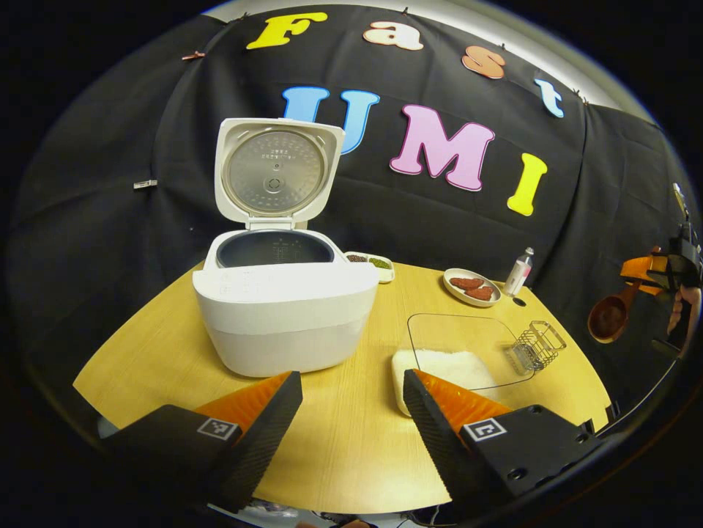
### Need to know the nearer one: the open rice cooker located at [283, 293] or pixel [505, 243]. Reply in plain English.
Comparing the open rice cooker located at [283, 293] with pixel [505, 243], the nearer to the camera is the open rice cooker located at [283, 293].

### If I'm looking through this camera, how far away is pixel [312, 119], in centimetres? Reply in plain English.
Pixel [312, 119] is at a depth of 62.1 centimetres.

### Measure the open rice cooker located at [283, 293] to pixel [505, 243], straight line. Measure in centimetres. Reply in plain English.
The open rice cooker located at [283, 293] and pixel [505, 243] are 85.7 centimetres apart.

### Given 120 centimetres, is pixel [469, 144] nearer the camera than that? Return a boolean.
True

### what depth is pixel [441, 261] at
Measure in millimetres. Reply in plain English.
Pixel [441, 261] has a depth from the camera of 828 millimetres.

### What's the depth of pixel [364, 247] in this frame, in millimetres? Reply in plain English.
In this image, the depth of pixel [364, 247] is roughly 828 millimetres.

